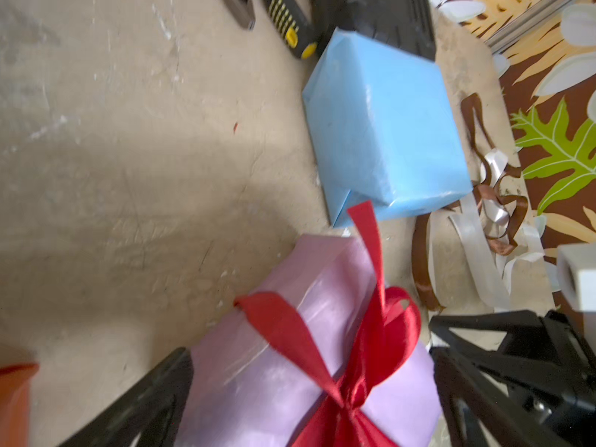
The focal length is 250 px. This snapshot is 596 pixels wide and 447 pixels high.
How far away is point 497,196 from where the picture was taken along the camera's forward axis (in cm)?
41.6

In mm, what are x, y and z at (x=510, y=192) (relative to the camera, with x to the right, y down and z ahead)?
(421, -58, 462)

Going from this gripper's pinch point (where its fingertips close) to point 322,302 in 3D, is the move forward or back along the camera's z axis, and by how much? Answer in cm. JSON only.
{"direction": "forward", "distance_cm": 3.9}

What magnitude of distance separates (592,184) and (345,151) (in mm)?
626

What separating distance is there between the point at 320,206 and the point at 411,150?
0.093m

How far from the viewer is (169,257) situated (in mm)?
177

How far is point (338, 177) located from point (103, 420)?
190 millimetres

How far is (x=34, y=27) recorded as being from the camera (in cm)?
16.6

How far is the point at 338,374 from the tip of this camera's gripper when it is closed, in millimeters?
43

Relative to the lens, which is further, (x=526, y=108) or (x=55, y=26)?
(x=526, y=108)

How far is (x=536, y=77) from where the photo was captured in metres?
0.539

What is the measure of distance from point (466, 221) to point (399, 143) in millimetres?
240

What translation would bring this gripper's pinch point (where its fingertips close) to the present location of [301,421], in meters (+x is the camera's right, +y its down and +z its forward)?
(-0.006, 0.036, 0.022)

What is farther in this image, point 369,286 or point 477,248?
point 477,248

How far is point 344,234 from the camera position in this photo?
0.250 m

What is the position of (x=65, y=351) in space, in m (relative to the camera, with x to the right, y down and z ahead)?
(-0.125, 0.065, 0.147)

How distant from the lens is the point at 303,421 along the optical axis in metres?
0.117

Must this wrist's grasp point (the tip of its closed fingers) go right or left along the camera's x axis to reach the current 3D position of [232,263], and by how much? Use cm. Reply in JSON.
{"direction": "left", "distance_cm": 5.6}

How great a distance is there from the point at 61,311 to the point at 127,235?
48 mm

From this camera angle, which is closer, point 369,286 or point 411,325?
point 411,325

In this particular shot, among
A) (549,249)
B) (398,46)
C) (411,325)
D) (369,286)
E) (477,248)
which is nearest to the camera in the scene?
(411,325)

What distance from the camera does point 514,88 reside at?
1.894 ft

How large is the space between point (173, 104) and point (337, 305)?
180 millimetres

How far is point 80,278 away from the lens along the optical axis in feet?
0.507

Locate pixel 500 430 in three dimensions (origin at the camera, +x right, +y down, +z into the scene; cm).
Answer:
(5.2, 5.0, 6.1)

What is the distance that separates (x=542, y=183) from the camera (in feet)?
1.763

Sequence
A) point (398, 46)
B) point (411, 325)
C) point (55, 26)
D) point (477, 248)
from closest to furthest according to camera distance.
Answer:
point (411, 325), point (55, 26), point (398, 46), point (477, 248)
